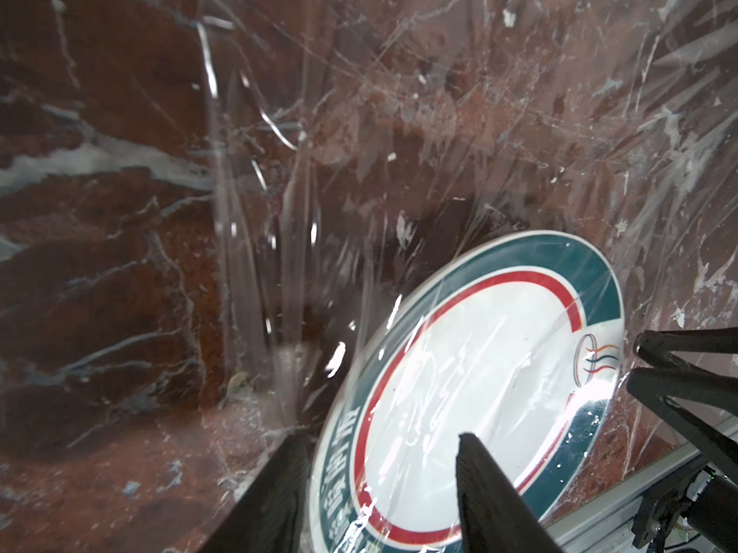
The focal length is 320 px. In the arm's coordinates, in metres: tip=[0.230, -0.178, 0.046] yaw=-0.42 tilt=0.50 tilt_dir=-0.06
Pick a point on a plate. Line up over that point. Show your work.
Plate: pixel (469, 358)
Where the gripper would land: (351, 402)
Offset right in the image ~ 0.059 m
Offset up in the image ~ -0.002 m
Image right, in the arm's axes = (cos(yaw), sin(yaw)) = (cos(-0.42), sin(-0.42)) = (0.913, -0.408)
Image up, in the arm's axes = (-sin(yaw), cos(yaw)) = (0.408, 0.913)
Move = offset right * image right + offset up * image up = 0.059 * (0.913, -0.408) + (-0.002) * (0.408, 0.913) = (0.053, -0.026) m
New position = tip + move = (0.230, -0.178) + (0.053, -0.026) = (0.283, -0.204) m
Length of the move = sqrt(0.053**2 + (-0.026)**2) = 0.059 m
Lined up to begin with (within 0.02 m)? 0.059 >= 0.02, so no
